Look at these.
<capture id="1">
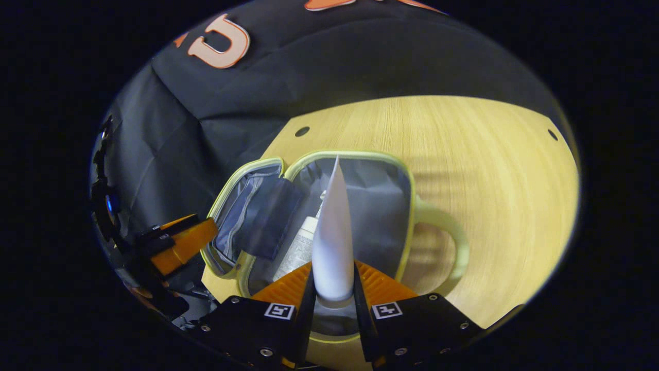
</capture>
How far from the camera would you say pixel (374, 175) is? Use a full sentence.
The range from the camera to pixel (374, 175) is 25.0 cm.
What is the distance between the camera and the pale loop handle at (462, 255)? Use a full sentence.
Relative to the camera, the pale loop handle at (462, 255) sits at a depth of 15.8 cm.
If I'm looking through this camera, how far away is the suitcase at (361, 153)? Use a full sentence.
The suitcase at (361, 153) sits 23.4 cm from the camera.
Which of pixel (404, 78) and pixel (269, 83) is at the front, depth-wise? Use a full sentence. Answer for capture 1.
Comparing pixel (404, 78) and pixel (269, 83), the smaller distance from the camera belongs to pixel (404, 78).
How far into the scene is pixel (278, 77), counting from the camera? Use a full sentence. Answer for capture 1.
Pixel (278, 77) sits 36.1 cm from the camera.
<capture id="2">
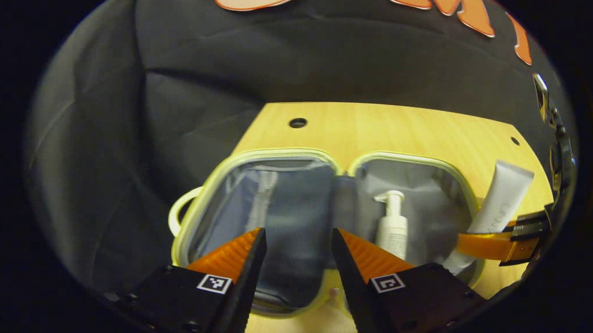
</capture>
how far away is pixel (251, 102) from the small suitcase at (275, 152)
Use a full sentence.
Going straight from the small suitcase at (275, 152) to pixel (251, 102) covers 42.3 cm.
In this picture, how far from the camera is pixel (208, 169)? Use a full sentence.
In camera coordinates, pixel (208, 169) has a depth of 73.1 cm.
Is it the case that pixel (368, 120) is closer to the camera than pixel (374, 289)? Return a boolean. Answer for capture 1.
False
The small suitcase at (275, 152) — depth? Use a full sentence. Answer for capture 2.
Seen from the camera, the small suitcase at (275, 152) lies at a depth of 31.0 cm.
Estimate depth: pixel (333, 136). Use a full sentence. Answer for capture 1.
From where the picture was taken, pixel (333, 136) is about 41.4 cm away.
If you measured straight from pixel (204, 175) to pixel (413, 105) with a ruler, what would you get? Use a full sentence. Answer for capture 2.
The 3D distance between pixel (204, 175) and pixel (413, 105) comes to 88.4 cm.
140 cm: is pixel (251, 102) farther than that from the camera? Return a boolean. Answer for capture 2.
False
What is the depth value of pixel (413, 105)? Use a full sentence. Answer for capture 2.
The range from the camera to pixel (413, 105) is 51.4 cm.
